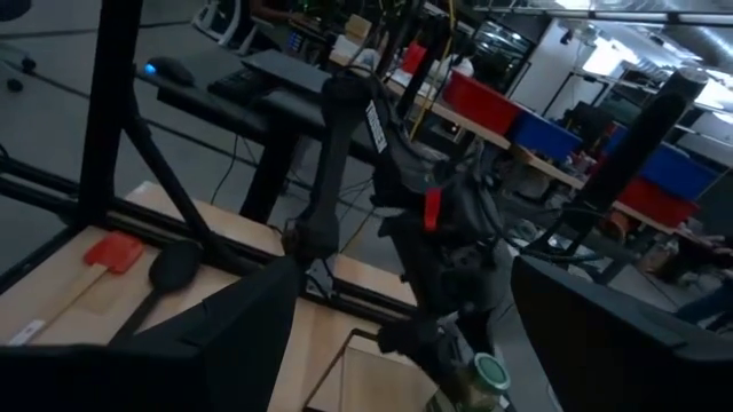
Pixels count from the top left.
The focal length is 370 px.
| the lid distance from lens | 15.6 inches |
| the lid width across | 1.7 inches |
